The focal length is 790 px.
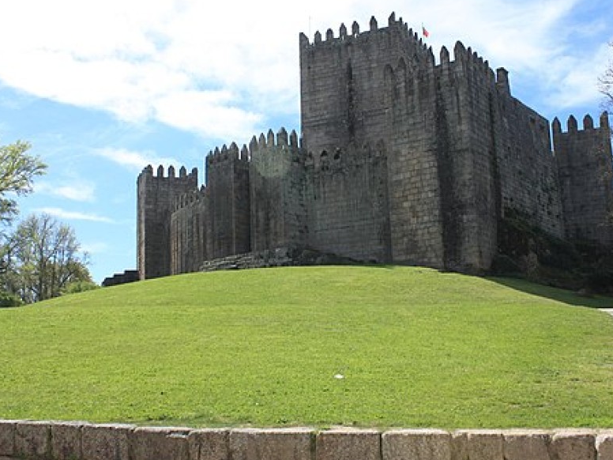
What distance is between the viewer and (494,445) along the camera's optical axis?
22.1 feet

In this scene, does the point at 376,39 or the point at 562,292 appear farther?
the point at 376,39

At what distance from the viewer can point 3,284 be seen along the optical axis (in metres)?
41.7

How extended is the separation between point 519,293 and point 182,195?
28.9 metres

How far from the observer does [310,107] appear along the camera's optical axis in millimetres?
45318

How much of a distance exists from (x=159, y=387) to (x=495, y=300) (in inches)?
502

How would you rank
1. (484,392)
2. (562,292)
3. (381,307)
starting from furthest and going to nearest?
1. (562,292)
2. (381,307)
3. (484,392)

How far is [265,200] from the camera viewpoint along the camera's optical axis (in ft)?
124

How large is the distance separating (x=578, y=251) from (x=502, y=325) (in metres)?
23.3

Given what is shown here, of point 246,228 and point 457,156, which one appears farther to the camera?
point 246,228

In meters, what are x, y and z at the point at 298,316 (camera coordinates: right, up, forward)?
(-0.18, -1.94, 17.73)

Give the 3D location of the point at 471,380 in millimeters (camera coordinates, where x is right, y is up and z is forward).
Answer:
(2148, -1953, 10206)

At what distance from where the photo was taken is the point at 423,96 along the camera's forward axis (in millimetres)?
32849

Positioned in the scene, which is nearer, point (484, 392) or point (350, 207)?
point (484, 392)

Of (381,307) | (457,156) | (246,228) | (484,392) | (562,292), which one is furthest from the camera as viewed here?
(246,228)

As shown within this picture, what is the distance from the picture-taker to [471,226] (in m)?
30.6

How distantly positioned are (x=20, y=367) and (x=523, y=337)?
28.2 feet

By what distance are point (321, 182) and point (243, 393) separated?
2704 centimetres

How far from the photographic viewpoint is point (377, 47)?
1716 inches

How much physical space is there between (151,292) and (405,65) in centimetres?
1570

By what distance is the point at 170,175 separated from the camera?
179ft

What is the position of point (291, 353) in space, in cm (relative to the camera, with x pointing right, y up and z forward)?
(-25, -202, 1294)

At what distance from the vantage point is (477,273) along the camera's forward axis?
1180 inches
